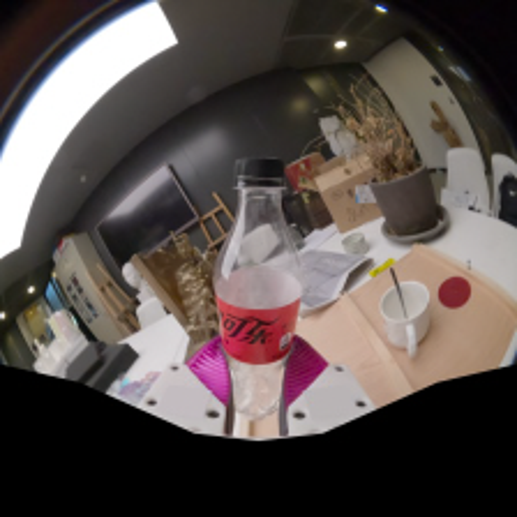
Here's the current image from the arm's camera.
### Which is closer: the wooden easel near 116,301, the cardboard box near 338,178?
cardboard box

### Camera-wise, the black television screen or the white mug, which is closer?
white mug

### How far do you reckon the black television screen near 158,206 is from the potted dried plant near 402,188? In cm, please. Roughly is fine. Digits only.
260

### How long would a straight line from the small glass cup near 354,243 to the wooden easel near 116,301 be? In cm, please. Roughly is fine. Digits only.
303

